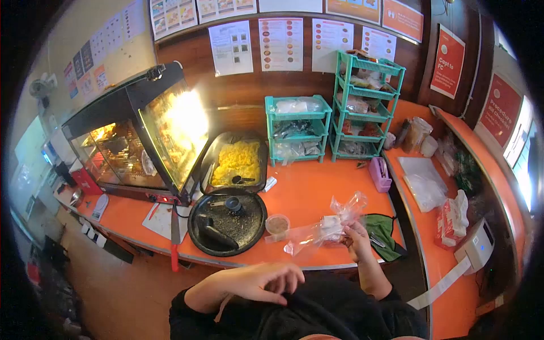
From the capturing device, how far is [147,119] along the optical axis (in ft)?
1.537

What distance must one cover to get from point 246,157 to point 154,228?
0.635m

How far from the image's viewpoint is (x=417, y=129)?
781 millimetres

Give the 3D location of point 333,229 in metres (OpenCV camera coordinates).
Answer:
(0.223, 0.207, 0.624)

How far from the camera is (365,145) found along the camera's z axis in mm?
955

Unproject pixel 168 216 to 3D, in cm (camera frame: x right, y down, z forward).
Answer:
(-53.9, 20.5, 74.1)

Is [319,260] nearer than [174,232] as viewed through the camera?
Yes

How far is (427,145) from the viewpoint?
2.567ft

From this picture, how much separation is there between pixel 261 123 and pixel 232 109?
205mm

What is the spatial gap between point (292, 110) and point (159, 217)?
0.853 m

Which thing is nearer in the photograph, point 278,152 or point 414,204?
point 414,204

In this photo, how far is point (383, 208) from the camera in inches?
28.77

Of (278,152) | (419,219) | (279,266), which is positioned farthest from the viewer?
(278,152)

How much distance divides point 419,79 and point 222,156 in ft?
4.330

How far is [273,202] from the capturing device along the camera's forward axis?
87.2 cm

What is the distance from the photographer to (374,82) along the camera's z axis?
0.619m

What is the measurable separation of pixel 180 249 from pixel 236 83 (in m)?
0.886

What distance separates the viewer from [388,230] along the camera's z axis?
64.0 centimetres

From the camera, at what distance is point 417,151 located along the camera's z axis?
84.1cm

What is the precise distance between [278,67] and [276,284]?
35.79 inches

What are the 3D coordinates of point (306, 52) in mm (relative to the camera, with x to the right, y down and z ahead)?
(159, -621, 701)

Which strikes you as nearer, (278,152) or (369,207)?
(369,207)

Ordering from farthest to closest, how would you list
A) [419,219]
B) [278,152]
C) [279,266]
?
1. [278,152]
2. [419,219]
3. [279,266]
